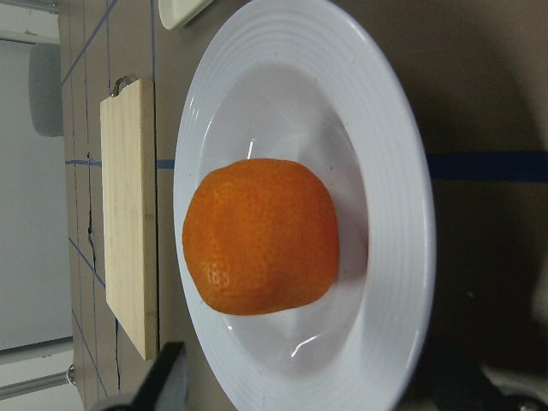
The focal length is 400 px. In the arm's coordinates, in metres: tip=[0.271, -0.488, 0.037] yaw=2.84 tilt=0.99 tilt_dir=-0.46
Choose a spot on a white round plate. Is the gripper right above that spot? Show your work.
White round plate: pixel (294, 83)
Going straight down, the gripper lands at: (337, 340)
Offset right in the picture ~ -0.023 m
Offset up in the picture ~ 0.117 m
Picture right, in the arm's axes = (cos(yaw), sin(yaw)) = (cos(2.84), sin(2.84)) = (-0.955, 0.297)
Picture up, in the arm's axes = (-sin(yaw), cos(yaw)) = (-0.297, -0.955)
Move = offset right * picture right + offset up * picture up = -0.023 * (-0.955, 0.297) + 0.117 * (-0.297, -0.955) = (-0.013, -0.119) m
Goal = tip + move = (0.271, -0.488) + (-0.013, -0.119) = (0.258, -0.607) m
Distance to move = sqrt((-0.013)**2 + (-0.119)**2) = 0.120 m
Lined up (within 0.02 m)? 0.120 >= 0.02, so no
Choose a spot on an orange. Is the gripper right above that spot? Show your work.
Orange: pixel (261, 237)
Going straight down, the gripper lands at: (337, 340)
Offset right in the picture ~ -0.004 m
Offset up in the picture ~ 0.046 m
Picture right, in the arm's axes = (cos(yaw), sin(yaw)) = (cos(2.84), sin(2.84)) = (-0.955, 0.297)
Picture up, in the arm's axes = (-sin(yaw), cos(yaw)) = (-0.297, -0.955)
Move = offset right * picture right + offset up * picture up = -0.004 * (-0.955, 0.297) + 0.046 * (-0.297, -0.955) = (-0.010, -0.045) m
Goal = tip + move = (0.271, -0.488) + (-0.010, -0.045) = (0.261, -0.533) m
Distance to move = sqrt((-0.010)**2 + (-0.045)**2) = 0.046 m
Lined up (within 0.02 m)? 0.046 >= 0.02, so no
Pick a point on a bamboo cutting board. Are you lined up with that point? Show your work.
Bamboo cutting board: pixel (126, 113)
Going straight down, the gripper lands at: (337, 340)
Offset right in the picture ~ -0.381 m
Offset up in the picture ~ 0.183 m
Picture right, in the arm's axes = (cos(yaw), sin(yaw)) = (cos(2.84), sin(2.84)) = (-0.955, 0.297)
Picture up, in the arm's axes = (-sin(yaw), cos(yaw)) = (-0.297, -0.955)
Move = offset right * picture right + offset up * picture up = -0.381 * (-0.955, 0.297) + 0.183 * (-0.297, -0.955) = (0.310, -0.288) m
Goal = tip + move = (0.271, -0.488) + (0.310, -0.288) = (0.581, -0.776) m
Distance to move = sqrt(0.310**2 + (-0.288)**2) = 0.423 m
Lined up (within 0.02 m)? 0.423 >= 0.02, so no
